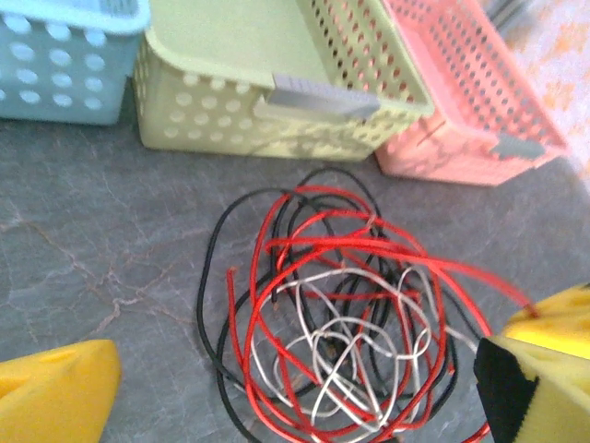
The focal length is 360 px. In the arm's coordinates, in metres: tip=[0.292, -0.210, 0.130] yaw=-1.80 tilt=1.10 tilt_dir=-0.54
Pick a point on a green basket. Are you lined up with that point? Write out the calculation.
Green basket: pixel (273, 82)
Where the gripper would land if it went straight down: (182, 401)
Offset right in the picture ≈ 0.005 m
Offset up in the picture ≈ 0.148 m
Picture right, in the arm's axes = (cos(yaw), sin(yaw)) = (cos(-1.80), sin(-1.80)) = (-0.227, -0.974)
Picture up, in the arm's axes = (-sin(yaw), cos(yaw)) = (0.974, -0.227)
Move = offset right · picture right + offset up · picture up = 0.005 · (-0.227, -0.974) + 0.148 · (0.974, -0.227) = (0.143, -0.038) m
New position = tip + move = (0.292, -0.210) + (0.143, -0.038) = (0.435, -0.248) m
Length of the move = √(0.143² + (-0.038)²) = 0.148 m
Lined up (within 0.02 m)? 0.148 ≥ 0.02, so no
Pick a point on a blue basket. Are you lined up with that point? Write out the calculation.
Blue basket: pixel (68, 51)
Where the gripper would land if it went straight down: (182, 401)
Offset right in the picture ≈ -0.090 m
Offset up in the picture ≈ 0.134 m
Picture right, in the arm's axes = (cos(yaw), sin(yaw)) = (cos(-1.80), sin(-1.80)) = (-0.227, -0.974)
Picture up, in the arm's axes = (-sin(yaw), cos(yaw)) = (0.974, -0.227)
Move = offset right · picture right + offset up · picture up = -0.090 · (-0.227, -0.974) + 0.134 · (0.974, -0.227) = (0.151, 0.057) m
New position = tip + move = (0.292, -0.210) + (0.151, 0.057) = (0.443, -0.153) m
Length of the move = √(0.151² + 0.057²) = 0.161 m
Lined up (within 0.02 m)? 0.161 ≥ 0.02, so no
